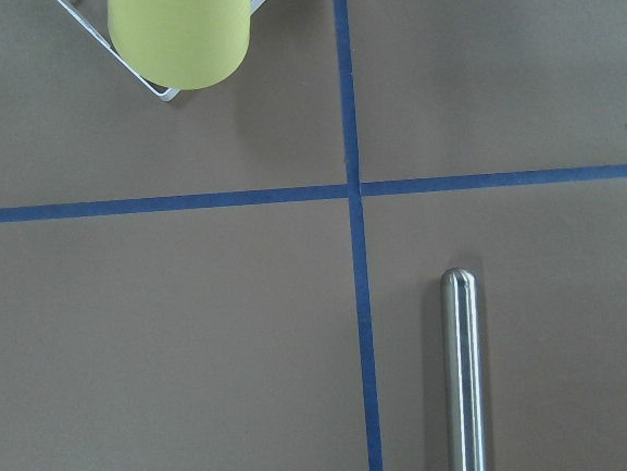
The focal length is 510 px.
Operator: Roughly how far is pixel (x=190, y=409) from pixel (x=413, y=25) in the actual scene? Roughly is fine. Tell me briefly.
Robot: Approximately 31 cm.
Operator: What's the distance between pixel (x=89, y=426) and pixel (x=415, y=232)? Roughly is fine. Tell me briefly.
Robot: My estimate is 26 cm.
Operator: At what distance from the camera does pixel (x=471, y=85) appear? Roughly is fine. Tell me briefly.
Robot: Around 36 cm.
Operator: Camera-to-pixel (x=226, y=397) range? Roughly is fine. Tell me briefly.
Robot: The depth is 35 cm.
